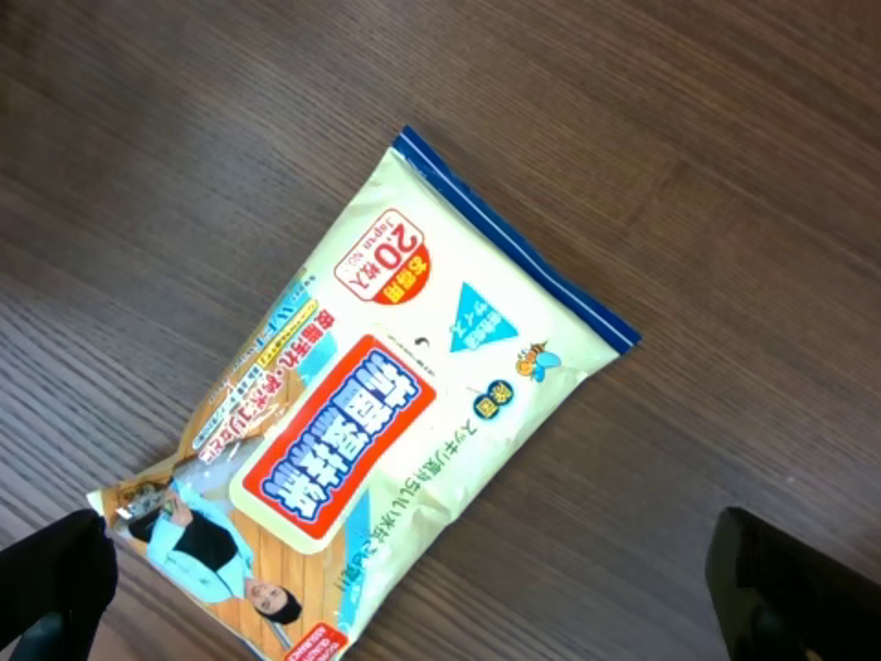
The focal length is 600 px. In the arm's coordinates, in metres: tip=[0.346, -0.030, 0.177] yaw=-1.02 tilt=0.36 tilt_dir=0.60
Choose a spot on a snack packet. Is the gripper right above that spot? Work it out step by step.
Snack packet: pixel (430, 340)
Going straight down, the gripper lands at: (417, 374)
Error right in the picture ≈ 0.005 m
Error up in the picture ≈ 0.014 m
Picture right, in the arm's axes = (cos(yaw), sin(yaw)) = (cos(-1.02), sin(-1.02)) = (0.523, -0.852)
Picture up, in the arm's axes = (-sin(yaw), cos(yaw)) = (0.852, 0.523)
Move = error right × picture right + error up × picture up = 0.005 × (0.523, -0.852) + 0.014 × (0.852, 0.523) = (0.015, 0.003) m
New position = tip + move = (0.346, -0.030) + (0.015, 0.003) = (0.361, -0.027) m
Length of the move = √(0.015² + 0.003²) = 0.015 m
Lined up (within 0.02 m)? 0.015 < 0.02, so yes
